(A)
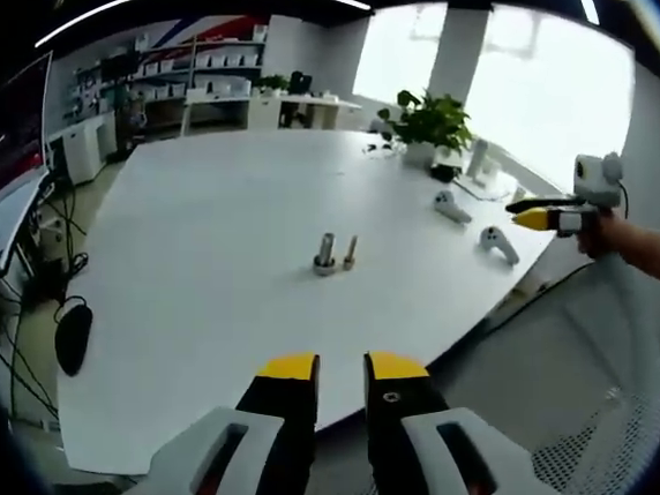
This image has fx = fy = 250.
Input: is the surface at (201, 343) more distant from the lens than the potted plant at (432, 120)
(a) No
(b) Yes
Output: a
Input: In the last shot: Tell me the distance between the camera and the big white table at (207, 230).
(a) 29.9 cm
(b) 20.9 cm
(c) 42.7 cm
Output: c
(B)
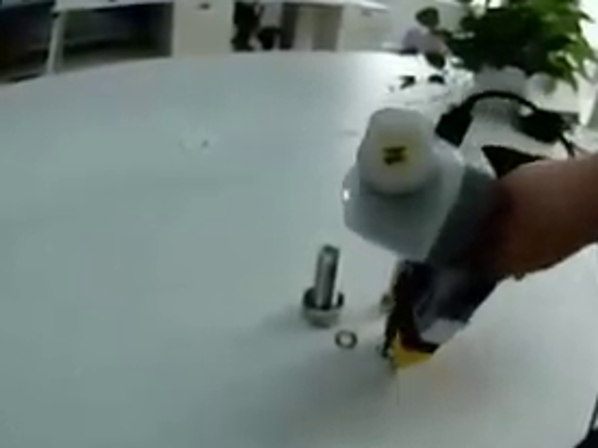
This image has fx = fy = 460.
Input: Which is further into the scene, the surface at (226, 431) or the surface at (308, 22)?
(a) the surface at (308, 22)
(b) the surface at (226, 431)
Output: a
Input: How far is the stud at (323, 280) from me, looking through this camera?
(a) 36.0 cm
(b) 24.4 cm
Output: a
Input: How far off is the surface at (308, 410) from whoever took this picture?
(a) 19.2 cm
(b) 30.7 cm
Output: b
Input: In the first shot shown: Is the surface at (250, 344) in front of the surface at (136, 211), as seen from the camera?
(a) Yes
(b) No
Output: a
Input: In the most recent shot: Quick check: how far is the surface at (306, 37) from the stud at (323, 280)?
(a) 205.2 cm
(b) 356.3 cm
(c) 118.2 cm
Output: b
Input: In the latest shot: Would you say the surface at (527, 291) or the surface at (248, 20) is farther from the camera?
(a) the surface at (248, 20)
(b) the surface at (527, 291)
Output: a
